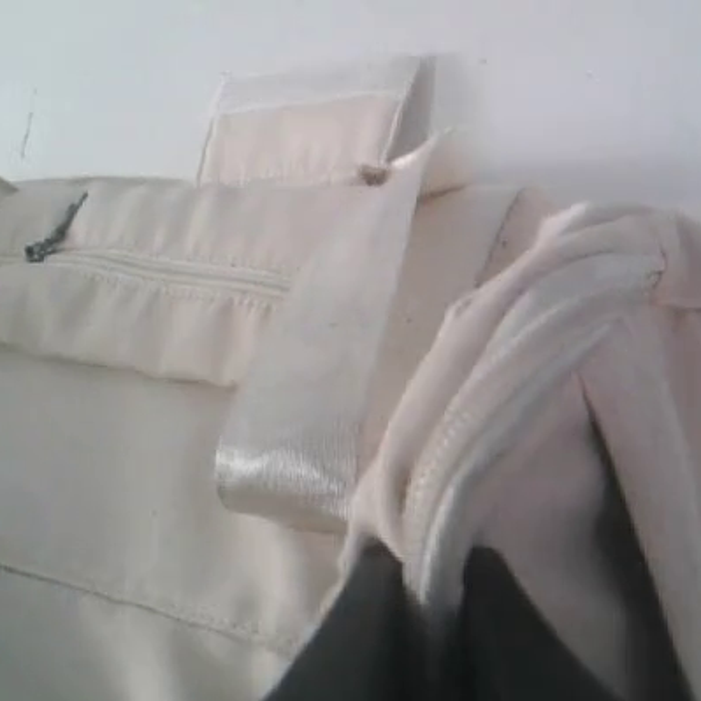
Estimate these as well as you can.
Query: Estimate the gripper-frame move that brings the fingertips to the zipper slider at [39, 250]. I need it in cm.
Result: 13.4 centimeters to the left; 1.0 centimeters up; 21.2 centimeters forward
